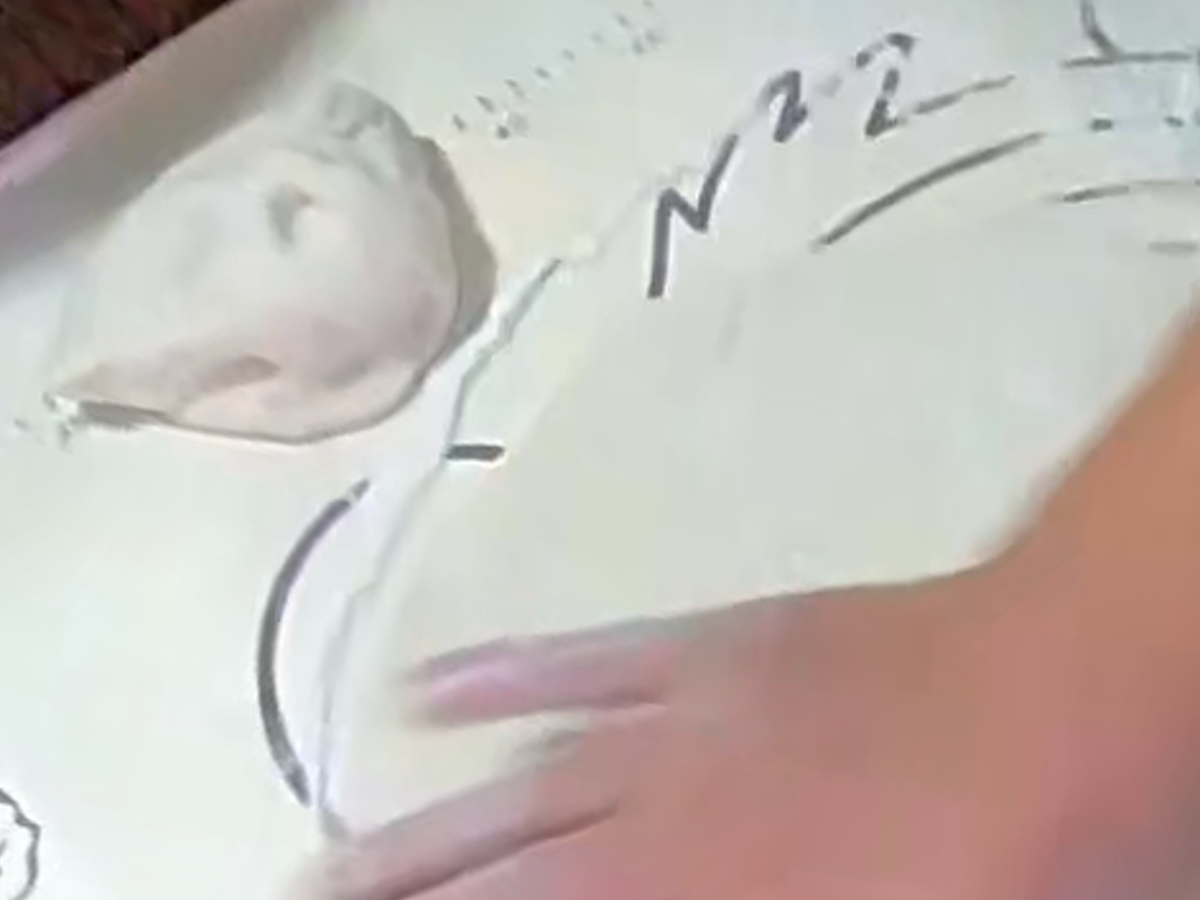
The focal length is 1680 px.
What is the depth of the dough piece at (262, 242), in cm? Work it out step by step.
Edge pixels: (66, 295), (466, 292)
Actual size ≈ 9.3 cm
Size in the image = √((466 - 66)² + (295 - 292)²) = 400 px
Distance from the camera = focal length × actual size / size in the image = 1680 × 9.3 / 400 = 39.1 cm
